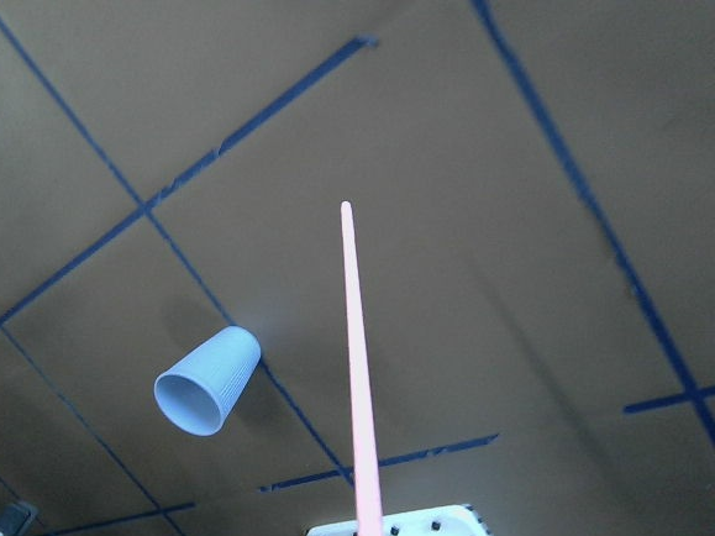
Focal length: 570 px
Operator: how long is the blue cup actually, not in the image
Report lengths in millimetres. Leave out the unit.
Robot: 126
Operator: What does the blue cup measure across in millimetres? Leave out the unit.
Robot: 69
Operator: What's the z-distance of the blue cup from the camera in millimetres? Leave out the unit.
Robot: 622
